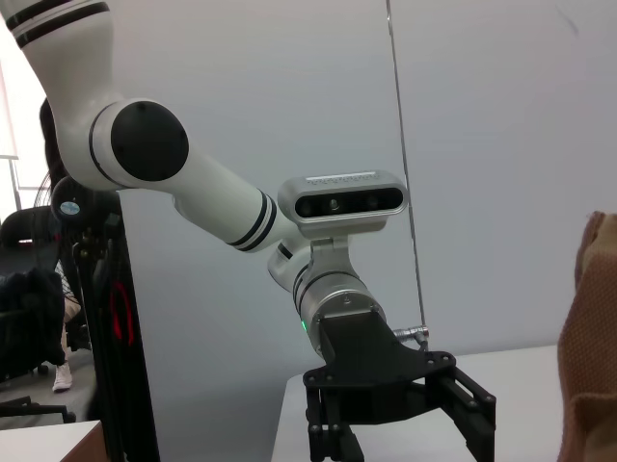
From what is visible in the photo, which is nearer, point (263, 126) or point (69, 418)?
point (263, 126)

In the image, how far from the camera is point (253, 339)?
85.4 cm

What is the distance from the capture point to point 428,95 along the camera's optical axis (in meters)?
0.81

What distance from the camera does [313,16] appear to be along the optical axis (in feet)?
2.66

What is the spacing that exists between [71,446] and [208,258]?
656 mm

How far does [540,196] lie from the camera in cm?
82.2

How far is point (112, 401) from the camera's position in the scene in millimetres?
1705

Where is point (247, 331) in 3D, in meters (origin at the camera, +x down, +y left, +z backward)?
(0.145, 0.099, -0.853)

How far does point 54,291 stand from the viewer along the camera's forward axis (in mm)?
2642

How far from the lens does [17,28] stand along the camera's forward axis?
0.43 meters

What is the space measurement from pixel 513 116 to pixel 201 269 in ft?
1.60

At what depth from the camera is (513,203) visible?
824mm

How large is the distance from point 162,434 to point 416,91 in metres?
0.62

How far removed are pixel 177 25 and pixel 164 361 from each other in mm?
481

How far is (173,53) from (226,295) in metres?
0.35

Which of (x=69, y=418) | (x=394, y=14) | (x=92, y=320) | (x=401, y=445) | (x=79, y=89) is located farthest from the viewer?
(x=69, y=418)

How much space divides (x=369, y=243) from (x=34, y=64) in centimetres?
50.5

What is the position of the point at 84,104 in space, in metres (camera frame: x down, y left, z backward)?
(-0.103, 0.184, -0.470)

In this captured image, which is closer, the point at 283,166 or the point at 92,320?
the point at 283,166

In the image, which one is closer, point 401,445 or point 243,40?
point 401,445

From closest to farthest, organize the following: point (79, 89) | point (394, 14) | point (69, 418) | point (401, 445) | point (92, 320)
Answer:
1. point (79, 89)
2. point (401, 445)
3. point (394, 14)
4. point (92, 320)
5. point (69, 418)

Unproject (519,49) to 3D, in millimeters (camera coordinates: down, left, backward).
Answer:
(-251, -279, -805)

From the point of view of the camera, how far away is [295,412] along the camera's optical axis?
731 millimetres
